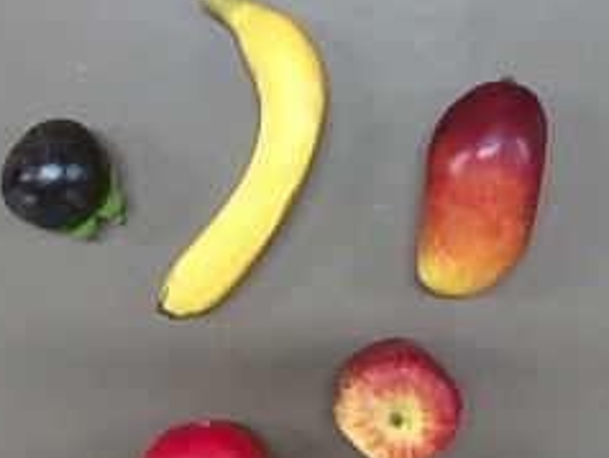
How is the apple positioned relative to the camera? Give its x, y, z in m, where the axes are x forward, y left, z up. (0.533, -0.051, -0.102)
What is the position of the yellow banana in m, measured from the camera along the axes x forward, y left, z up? (0.548, 0.019, 0.032)
